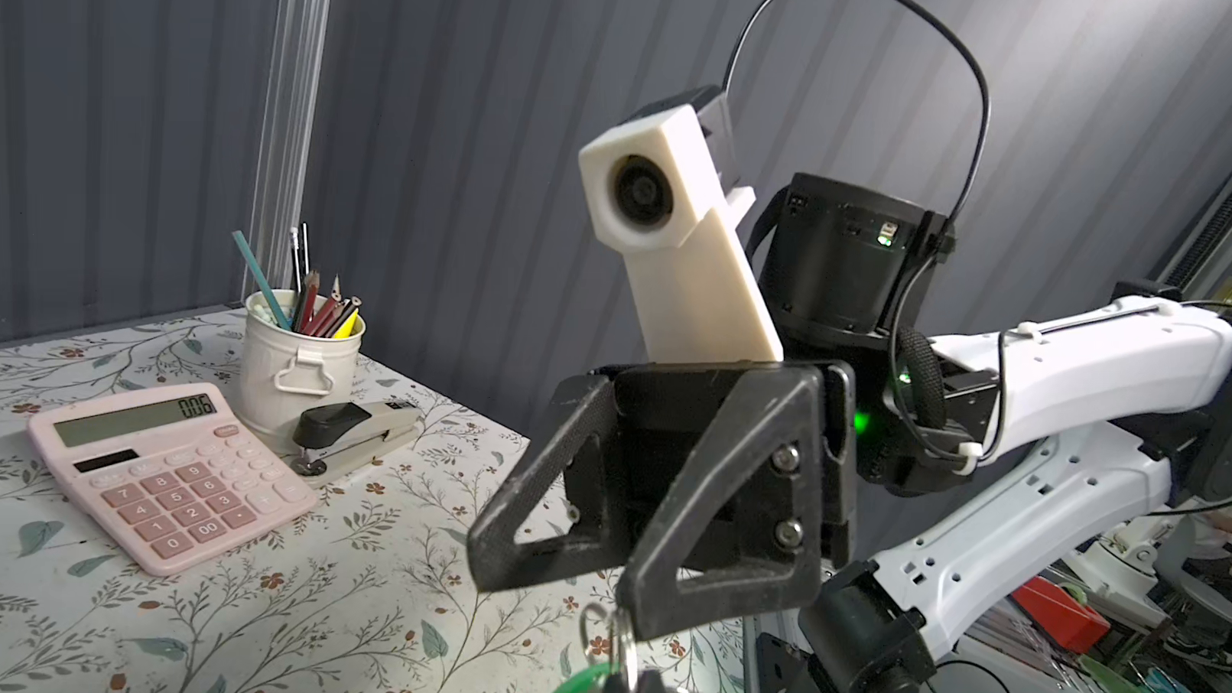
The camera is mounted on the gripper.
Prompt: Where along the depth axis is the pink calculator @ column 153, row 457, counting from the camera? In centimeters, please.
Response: 38.2 cm.

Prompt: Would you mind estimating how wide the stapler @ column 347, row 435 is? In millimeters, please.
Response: 59 mm.

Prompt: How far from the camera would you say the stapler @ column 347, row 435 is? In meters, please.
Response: 0.464 m.

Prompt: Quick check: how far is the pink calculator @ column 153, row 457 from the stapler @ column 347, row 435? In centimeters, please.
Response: 12.9 cm.

